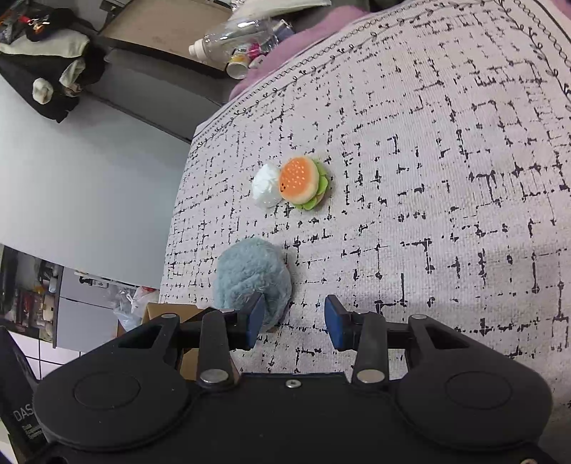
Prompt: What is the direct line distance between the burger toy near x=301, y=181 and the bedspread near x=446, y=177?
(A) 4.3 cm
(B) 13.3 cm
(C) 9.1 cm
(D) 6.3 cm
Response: (B)

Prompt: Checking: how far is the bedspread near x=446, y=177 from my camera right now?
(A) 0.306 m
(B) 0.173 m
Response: (B)

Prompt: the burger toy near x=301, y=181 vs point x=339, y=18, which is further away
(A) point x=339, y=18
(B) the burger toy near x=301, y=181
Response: (A)

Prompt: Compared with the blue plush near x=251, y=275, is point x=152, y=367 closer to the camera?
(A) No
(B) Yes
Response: (B)

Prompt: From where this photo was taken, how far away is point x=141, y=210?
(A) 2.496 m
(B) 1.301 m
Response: (B)

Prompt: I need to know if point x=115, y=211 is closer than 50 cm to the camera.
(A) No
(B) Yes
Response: (A)

